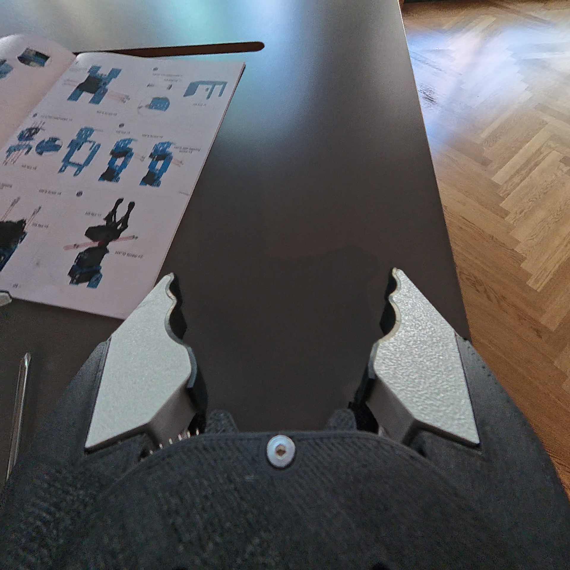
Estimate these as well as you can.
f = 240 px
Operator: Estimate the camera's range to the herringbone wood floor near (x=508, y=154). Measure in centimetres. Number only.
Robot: 149.7
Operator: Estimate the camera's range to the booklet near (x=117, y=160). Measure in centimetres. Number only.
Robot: 21.7
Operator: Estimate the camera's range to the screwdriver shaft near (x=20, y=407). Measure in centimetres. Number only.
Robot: 14.4
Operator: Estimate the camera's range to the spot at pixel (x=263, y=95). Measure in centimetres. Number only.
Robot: 23.7
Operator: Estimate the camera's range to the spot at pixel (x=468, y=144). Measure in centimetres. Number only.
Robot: 154.5
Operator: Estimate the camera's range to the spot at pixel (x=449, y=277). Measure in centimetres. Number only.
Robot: 15.7
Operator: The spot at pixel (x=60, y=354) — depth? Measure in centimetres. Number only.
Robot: 15.7
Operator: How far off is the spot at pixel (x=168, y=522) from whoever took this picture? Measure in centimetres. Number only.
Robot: 4.1
